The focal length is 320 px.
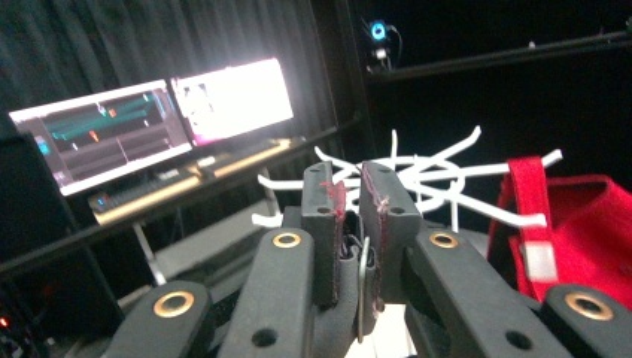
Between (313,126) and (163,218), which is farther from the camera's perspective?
(313,126)

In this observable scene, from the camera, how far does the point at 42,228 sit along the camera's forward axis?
133.5 cm

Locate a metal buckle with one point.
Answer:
[361,288]

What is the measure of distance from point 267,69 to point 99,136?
91.9 centimetres

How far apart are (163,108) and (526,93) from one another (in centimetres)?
156.2

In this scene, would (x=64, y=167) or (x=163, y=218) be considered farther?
(x=163, y=218)

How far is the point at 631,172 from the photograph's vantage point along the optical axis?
1069 mm

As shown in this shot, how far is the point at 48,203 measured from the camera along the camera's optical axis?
1.272 meters

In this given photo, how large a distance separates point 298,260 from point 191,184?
1.399 m

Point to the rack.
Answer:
[418,175]

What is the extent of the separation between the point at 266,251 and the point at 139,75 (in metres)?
2.125

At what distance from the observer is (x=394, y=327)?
60.4cm

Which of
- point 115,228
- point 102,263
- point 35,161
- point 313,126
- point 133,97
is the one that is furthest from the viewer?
point 313,126

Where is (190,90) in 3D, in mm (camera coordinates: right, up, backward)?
(-624, 444, -1611)

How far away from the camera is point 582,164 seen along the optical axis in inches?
45.82

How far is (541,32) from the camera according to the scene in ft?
3.674

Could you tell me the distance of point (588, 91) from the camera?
107.6 cm

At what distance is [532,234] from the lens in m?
0.207

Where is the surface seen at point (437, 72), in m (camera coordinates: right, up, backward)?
(0.494, 0.428, -1.294)
